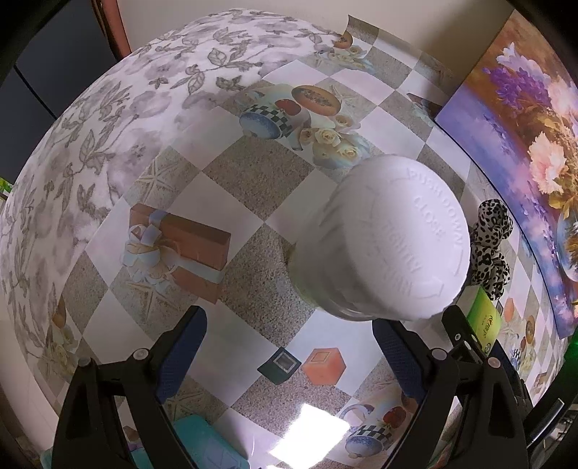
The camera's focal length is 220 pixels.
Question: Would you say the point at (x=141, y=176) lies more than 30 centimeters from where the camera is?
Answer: No.

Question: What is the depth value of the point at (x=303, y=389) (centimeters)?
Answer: 13.5 centimeters.

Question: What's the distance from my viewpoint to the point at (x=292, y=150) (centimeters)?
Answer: 17.1 centimeters.

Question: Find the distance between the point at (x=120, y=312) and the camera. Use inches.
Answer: 5.2 inches.

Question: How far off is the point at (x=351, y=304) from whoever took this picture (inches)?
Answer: 2.5 inches.

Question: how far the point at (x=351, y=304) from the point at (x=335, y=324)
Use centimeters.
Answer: 9.2 centimeters.

